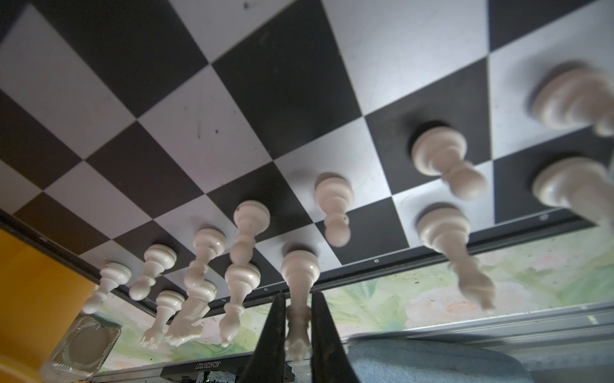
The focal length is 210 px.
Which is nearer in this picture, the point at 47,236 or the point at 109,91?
the point at 109,91

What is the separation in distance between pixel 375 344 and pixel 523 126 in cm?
21.6

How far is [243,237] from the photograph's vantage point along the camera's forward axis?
0.08m

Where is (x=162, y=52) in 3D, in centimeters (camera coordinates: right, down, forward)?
(-4.1, -3.7, 6.5)

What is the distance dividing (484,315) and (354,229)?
6.80 inches

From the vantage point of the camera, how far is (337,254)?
0.11 metres

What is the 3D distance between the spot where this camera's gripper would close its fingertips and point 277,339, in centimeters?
3.1

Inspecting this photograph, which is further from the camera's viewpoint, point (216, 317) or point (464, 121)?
point (216, 317)

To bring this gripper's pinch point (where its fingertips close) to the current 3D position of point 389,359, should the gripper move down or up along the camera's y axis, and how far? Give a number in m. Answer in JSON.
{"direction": "down", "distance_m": 0.100}

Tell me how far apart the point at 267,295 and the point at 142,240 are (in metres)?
0.08

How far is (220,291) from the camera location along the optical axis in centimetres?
14.4

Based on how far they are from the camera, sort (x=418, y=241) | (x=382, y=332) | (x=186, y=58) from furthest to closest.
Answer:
(x=382, y=332)
(x=418, y=241)
(x=186, y=58)

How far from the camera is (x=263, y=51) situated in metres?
0.06

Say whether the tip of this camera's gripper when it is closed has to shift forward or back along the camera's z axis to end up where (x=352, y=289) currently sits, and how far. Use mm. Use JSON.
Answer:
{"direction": "forward", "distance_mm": 76}

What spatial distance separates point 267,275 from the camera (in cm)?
13.0

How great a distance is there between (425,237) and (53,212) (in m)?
0.18

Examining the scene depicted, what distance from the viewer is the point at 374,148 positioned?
0.256 feet

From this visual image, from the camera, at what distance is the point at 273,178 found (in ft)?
0.29

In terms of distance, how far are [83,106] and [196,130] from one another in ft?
0.13

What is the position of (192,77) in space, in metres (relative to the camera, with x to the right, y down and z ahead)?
(-0.034, -0.032, 0.069)

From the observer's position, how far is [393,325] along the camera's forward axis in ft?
0.66

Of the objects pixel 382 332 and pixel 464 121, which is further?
pixel 382 332

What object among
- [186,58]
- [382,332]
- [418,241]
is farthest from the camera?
[382,332]

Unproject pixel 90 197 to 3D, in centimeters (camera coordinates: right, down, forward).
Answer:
(-9.9, 0.6, 10.2)

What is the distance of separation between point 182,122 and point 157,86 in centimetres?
1.2

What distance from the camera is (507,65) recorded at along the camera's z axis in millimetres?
61

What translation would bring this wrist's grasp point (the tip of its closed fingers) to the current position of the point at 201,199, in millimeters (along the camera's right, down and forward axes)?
(-43, -45, 4)
